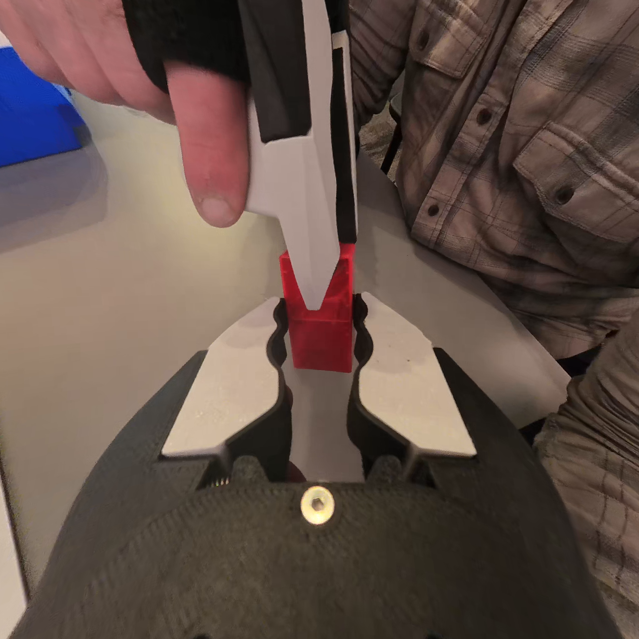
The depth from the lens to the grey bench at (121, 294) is 27.2 cm.
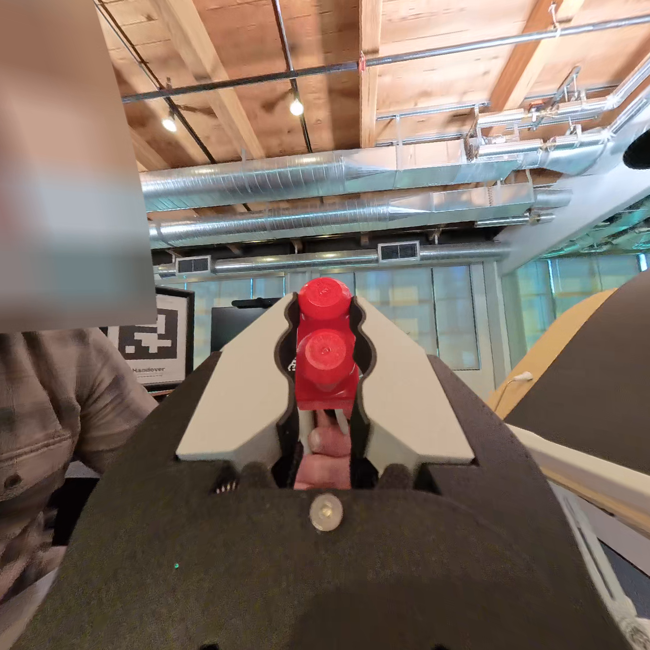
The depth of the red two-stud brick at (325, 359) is 12.8 cm.
